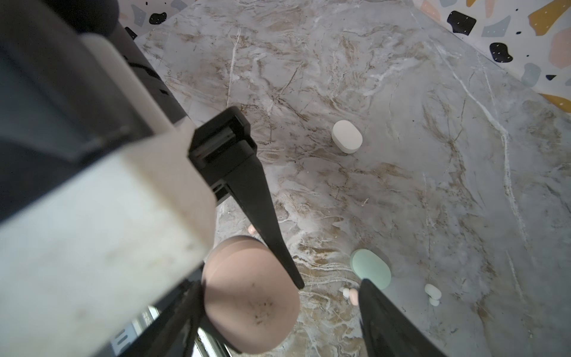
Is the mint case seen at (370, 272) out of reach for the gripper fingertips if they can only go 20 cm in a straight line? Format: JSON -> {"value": true}
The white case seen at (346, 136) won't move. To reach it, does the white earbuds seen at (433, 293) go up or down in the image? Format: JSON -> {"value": "up"}
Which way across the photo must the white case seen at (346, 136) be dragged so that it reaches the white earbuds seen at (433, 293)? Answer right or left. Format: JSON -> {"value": "right"}
